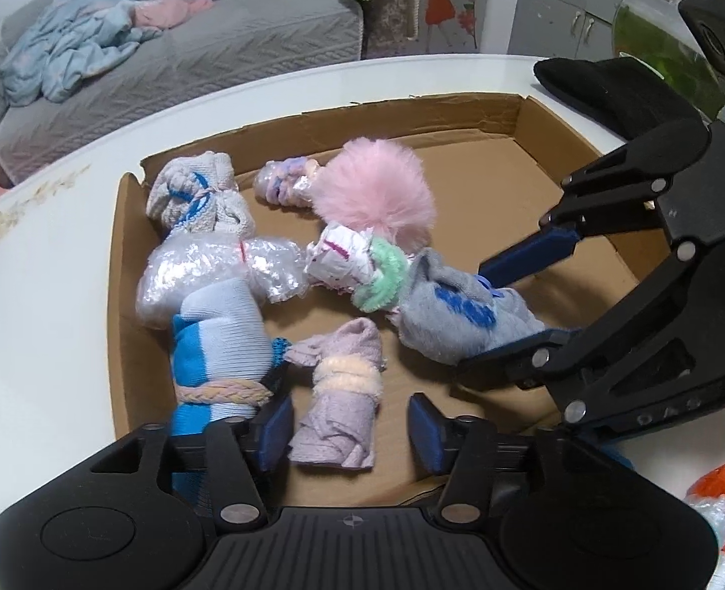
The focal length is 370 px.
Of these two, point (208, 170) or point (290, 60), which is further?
point (290, 60)

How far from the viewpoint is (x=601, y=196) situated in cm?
13.4

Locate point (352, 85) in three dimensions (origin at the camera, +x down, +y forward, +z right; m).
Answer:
(-0.229, 0.367, -0.010)

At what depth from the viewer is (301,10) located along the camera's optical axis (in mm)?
863

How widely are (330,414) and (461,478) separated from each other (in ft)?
0.247

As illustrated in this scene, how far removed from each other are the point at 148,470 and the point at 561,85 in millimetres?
520

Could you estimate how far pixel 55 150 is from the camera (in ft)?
2.385

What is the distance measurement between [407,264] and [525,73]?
45.8cm

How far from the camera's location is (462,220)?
0.242 meters

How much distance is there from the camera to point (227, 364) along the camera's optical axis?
13.8 cm

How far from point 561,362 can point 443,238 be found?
0.139 m

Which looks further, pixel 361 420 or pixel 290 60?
pixel 290 60

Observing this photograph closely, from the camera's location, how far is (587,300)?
21.1cm

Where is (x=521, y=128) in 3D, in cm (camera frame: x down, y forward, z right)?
(-15.0, 29.2, 14.2)

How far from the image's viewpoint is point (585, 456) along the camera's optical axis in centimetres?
7.5

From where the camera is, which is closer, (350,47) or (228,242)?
(228,242)

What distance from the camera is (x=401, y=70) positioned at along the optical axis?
1.309 feet
